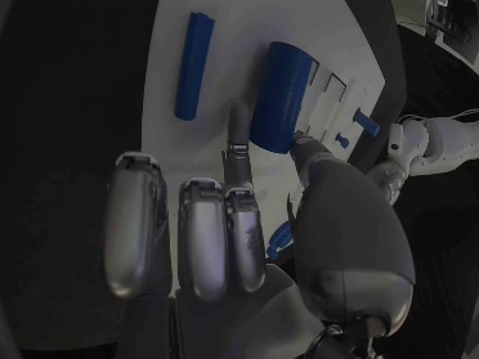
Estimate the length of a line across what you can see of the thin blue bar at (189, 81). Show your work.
Real size ≈ 5.2 cm
Edges: (181, 120), (203, 14)
Size in pixels = sqrt((203 - 181)^2 + (120 - 14)^2) = 108 px
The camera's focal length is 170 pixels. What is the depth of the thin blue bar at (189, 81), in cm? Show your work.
Distance from the camera = focal length * real size / size in pixels = 170 * 5.2 / 108 = 8.2 cm
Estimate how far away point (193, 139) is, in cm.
12.5
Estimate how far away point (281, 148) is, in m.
0.118
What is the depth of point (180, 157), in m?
0.126
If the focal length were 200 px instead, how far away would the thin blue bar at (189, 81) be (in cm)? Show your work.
Distance from the camera = focal length * real size / size in pixels = 200 * 5.2 / 108 = 9.6 cm
